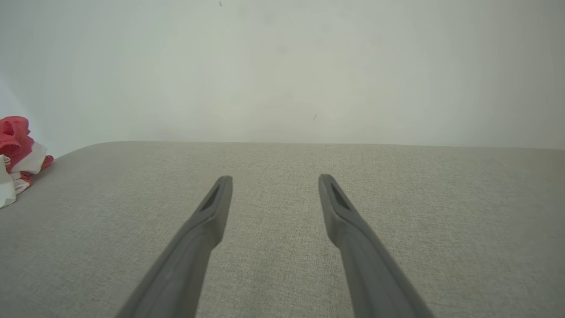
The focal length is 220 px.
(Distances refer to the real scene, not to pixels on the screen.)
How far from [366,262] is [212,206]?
2.37 inches

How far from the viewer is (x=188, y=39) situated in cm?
47.8

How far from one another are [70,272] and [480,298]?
1.051 ft

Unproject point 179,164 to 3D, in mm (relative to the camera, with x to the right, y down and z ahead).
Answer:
(-161, -18, 326)

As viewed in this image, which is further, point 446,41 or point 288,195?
point 446,41

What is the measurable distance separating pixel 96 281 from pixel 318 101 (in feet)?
1.510

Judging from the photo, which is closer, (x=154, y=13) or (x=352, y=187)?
(x=352, y=187)

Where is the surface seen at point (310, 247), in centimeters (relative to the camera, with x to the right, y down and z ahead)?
(2.2, 5.9, 17.4)

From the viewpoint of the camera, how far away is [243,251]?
0.178m

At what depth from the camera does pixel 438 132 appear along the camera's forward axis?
440 mm

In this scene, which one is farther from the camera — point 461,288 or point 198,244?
point 461,288

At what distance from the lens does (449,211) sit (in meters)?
0.193

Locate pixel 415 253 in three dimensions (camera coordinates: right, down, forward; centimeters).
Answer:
(10.0, 5.9, 16.1)

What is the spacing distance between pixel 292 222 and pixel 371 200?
0.083m

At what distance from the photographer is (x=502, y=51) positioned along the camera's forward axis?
13.68 inches

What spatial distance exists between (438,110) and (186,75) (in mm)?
573

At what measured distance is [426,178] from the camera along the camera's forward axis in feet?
0.786

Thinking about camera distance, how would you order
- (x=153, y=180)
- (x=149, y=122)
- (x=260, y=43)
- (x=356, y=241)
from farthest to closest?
(x=149, y=122) → (x=260, y=43) → (x=153, y=180) → (x=356, y=241)

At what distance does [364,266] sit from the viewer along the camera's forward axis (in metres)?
0.064

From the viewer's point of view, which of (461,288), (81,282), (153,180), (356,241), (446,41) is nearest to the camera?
(356,241)

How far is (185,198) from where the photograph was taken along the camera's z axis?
0.246 metres

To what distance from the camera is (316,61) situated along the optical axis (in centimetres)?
43.5

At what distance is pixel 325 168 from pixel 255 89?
318mm
